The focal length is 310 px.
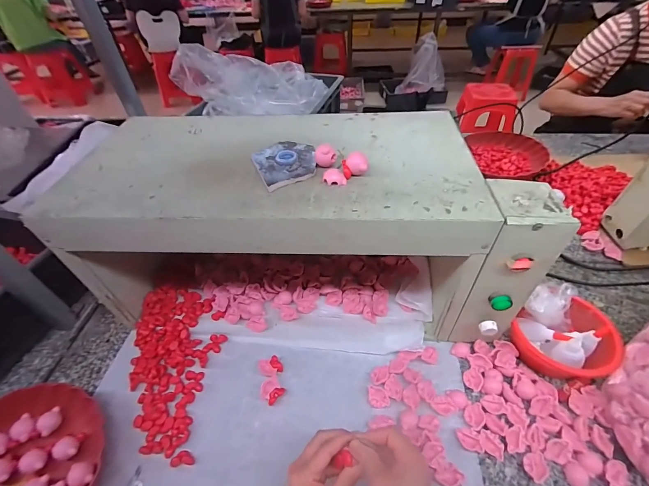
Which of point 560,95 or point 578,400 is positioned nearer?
point 578,400

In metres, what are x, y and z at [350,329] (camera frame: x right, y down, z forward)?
(0.048, 0.158, 0.569)

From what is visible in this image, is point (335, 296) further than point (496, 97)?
No

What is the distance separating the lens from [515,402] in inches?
18.46

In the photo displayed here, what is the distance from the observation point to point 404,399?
481mm

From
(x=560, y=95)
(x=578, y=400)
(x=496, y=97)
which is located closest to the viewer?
(x=578, y=400)

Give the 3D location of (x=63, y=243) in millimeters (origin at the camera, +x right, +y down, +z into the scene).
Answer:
(-348, 1, 416)

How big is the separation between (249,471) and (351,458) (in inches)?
6.62

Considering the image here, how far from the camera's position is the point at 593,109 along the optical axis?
989 millimetres

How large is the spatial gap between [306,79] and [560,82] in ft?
2.854

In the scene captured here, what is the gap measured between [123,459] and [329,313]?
1.219ft

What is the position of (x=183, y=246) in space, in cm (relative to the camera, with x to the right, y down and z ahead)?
(-18.0, 0.5, 39.9)

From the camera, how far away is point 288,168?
0.425 metres

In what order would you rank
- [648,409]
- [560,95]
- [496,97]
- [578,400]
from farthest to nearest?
[496,97]
[560,95]
[578,400]
[648,409]

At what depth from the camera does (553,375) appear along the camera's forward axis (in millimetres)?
497

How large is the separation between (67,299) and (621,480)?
91.6 cm

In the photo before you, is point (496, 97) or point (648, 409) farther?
point (496, 97)

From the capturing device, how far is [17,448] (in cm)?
44.4

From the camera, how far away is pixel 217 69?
2.978 feet

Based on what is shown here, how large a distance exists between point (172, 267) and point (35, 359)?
0.899ft

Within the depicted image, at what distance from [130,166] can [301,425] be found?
463 mm

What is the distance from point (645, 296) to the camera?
60.7cm

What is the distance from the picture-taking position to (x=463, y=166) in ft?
1.394
